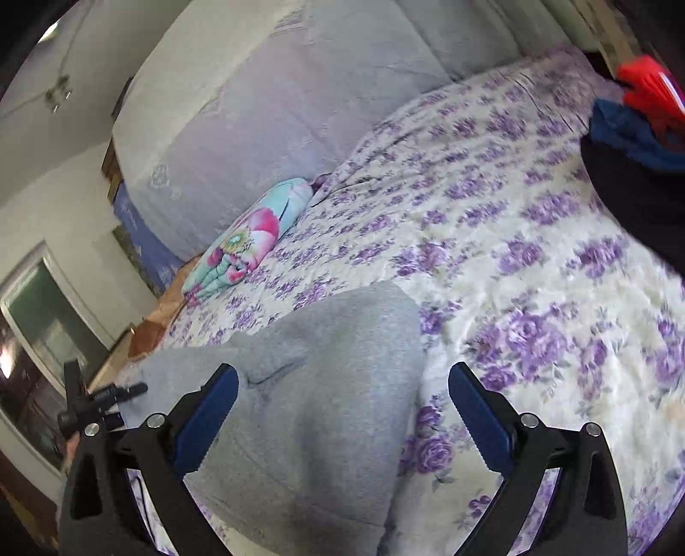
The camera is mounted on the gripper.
> Is the spot at [381, 326] further away from the camera than the spot at [320, 286]?
[A] No
[B] Yes
[A] No
> How far apart, point to point, are the spot at [320, 286] and the spot at [567, 314]?
[A] 42.6 cm
[B] 29.1 cm
[B] 29.1 cm
> Could you tell me how far apart the spot at [150, 306] and the spot at [237, 183] really are?
[A] 132.5 cm
[B] 189.4 cm
[A] 132.5 cm
